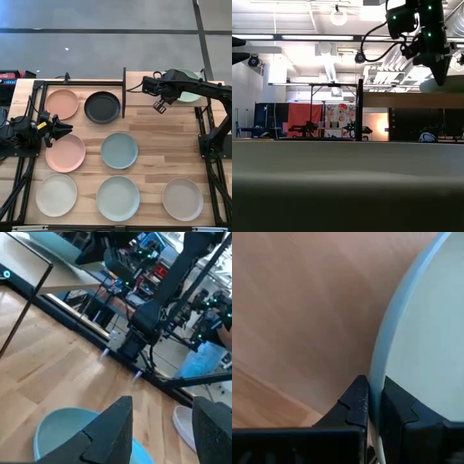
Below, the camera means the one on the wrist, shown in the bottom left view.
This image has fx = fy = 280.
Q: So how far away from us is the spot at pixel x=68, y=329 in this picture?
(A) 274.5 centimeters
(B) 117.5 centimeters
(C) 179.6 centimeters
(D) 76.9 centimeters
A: D
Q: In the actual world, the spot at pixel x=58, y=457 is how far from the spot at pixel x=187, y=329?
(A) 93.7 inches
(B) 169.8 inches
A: A
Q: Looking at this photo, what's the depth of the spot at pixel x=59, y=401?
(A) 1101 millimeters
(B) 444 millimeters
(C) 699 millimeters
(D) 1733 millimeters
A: B
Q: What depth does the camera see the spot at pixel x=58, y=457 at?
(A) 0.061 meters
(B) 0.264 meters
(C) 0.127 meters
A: A
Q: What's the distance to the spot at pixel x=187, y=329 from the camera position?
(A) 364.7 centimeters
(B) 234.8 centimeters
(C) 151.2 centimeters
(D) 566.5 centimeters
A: B
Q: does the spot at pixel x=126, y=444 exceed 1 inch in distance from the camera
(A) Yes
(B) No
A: A
